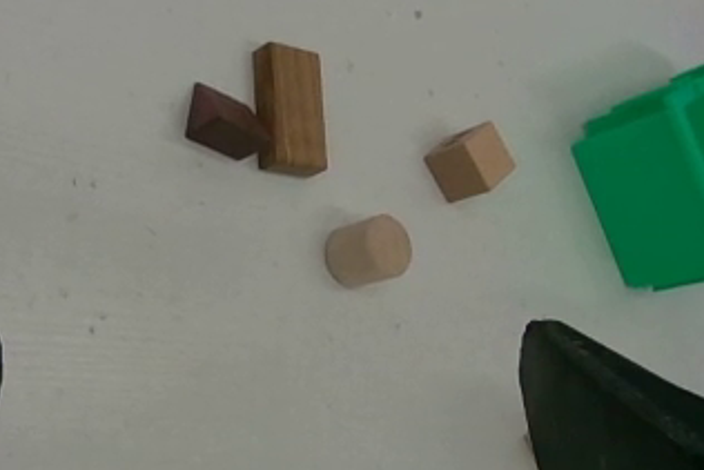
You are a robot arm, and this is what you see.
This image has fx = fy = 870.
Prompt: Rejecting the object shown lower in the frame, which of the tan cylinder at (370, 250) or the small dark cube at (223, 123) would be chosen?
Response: The small dark cube.

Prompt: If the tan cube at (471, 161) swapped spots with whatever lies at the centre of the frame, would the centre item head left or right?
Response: Right.

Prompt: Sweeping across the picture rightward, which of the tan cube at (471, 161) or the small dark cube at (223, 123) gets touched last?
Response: The tan cube.

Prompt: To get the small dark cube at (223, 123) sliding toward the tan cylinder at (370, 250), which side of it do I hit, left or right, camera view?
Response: Left.

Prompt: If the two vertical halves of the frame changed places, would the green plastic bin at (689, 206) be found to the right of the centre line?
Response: No.

